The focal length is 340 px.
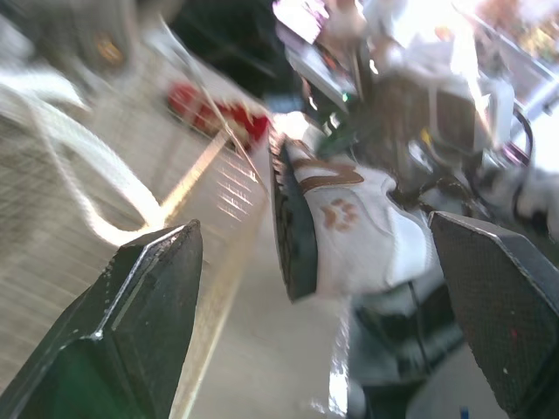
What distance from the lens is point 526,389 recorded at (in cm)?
6.4

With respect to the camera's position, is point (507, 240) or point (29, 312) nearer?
point (507, 240)

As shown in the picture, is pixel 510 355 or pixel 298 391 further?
pixel 298 391

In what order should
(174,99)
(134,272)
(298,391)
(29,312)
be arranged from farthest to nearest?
(174,99), (298,391), (29,312), (134,272)

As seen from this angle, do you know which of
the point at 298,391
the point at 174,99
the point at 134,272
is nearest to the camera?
the point at 134,272

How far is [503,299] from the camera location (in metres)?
0.069

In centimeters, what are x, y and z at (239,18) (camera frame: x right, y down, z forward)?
(-10.6, -47.8, 85.7)

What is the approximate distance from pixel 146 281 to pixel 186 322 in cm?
2.4

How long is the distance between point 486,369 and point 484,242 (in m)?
0.028

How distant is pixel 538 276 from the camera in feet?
0.210

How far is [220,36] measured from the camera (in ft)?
2.803

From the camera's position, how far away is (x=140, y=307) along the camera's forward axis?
0.202ft

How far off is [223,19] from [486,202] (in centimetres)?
76.8

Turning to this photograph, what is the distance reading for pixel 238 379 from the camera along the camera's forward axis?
0.281 metres

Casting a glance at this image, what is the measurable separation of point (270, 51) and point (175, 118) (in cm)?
52.1

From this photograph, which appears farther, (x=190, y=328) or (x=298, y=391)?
(x=298, y=391)

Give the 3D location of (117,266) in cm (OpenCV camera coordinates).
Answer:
(-3.3, 1.2, 6.9)

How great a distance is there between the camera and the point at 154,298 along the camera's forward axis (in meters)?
0.066

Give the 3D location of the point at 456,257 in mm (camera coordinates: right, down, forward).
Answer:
(44, 12, 87)

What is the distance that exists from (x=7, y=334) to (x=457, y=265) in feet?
0.825

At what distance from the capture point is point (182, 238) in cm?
8.5

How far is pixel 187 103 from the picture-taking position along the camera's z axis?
1.641 ft

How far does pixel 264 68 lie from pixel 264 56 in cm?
3.1
